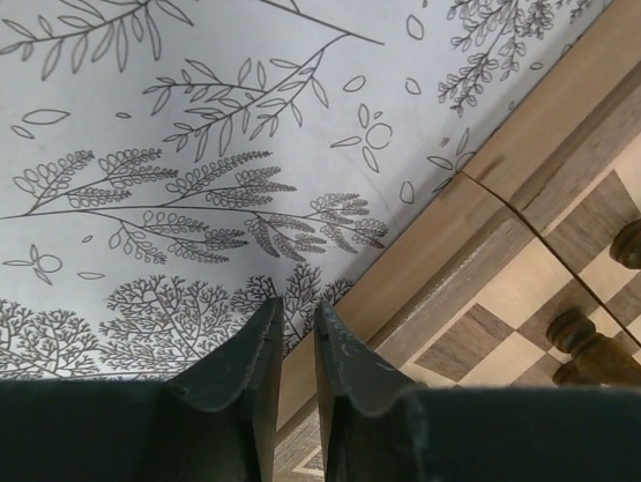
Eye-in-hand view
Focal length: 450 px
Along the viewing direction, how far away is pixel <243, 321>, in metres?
Roughly 0.151 m from the viewpoint.
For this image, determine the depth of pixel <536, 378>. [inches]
Roughly 7.7 in from the viewpoint.
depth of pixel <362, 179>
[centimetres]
13.8 cm.
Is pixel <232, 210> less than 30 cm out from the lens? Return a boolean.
true
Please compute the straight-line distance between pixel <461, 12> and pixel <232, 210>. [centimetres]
The distance is about 8.1 cm.
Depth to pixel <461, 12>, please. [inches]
4.8 in or so.
